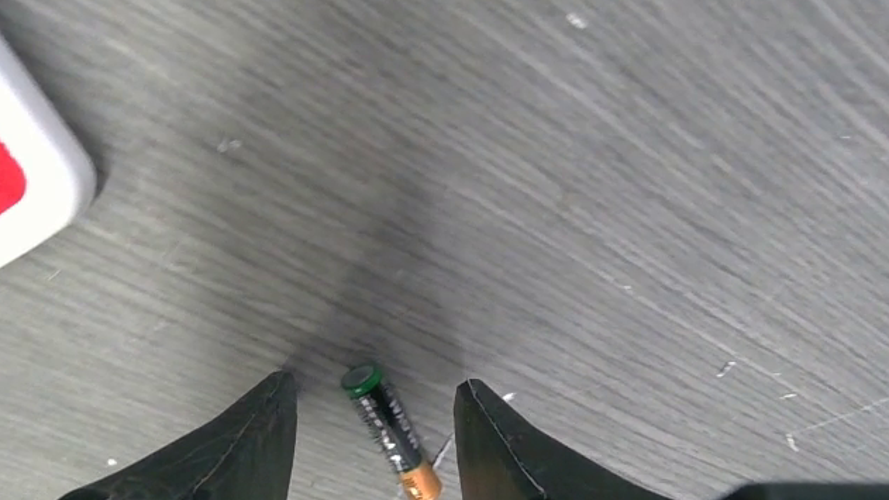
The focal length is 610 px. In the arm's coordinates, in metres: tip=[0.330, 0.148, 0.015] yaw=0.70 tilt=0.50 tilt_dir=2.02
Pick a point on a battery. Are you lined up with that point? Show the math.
Battery: pixel (367, 385)
Where the gripper would land: (371, 377)
Error right in the picture ≈ -0.001 m
Error up in the picture ≈ -0.002 m
Picture right, in the arm's axes = (cos(yaw), sin(yaw)) = (cos(0.70), sin(0.70)) = (0.765, 0.644)
Picture up, in the arm's axes = (-sin(yaw), cos(yaw)) = (-0.644, 0.765)
Move = error right × picture right + error up × picture up = -0.001 × (0.765, 0.644) + (-0.002) × (-0.644, 0.765) = (0.001, -0.002) m
Target = tip + move = (0.330, 0.148) + (0.001, -0.002) = (0.331, 0.146) m
Length of the move = √(0.001² + (-0.002)²) = 0.002 m
Lined up (within 0.02 m)? 0.002 < 0.02, so yes
